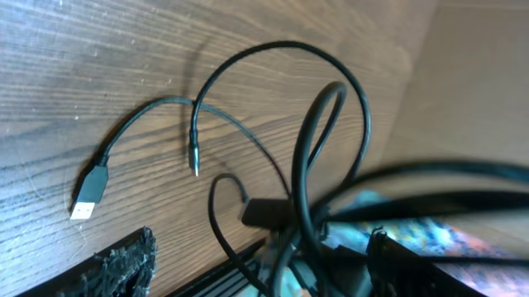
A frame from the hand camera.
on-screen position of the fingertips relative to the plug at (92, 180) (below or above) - Below.
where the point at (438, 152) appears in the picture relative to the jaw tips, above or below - Above.
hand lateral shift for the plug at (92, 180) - Left: 12.0 cm.
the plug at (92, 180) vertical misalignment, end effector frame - Down: 3.0 cm.
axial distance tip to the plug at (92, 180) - 8.7 cm.
